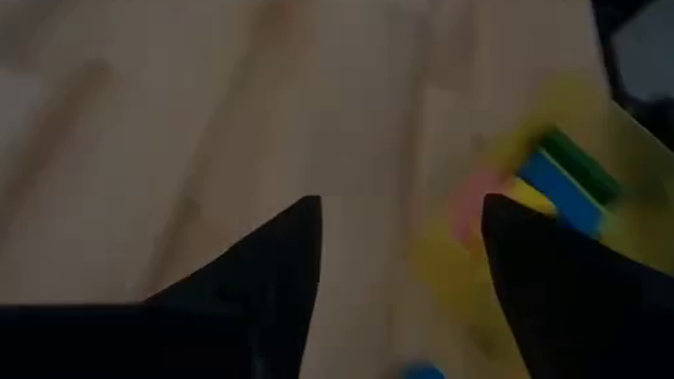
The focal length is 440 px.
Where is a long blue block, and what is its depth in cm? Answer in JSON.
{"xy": [540, 171], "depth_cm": 31.2}
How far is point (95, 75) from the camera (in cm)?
26.6
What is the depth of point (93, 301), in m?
0.21
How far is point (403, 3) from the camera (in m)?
0.40
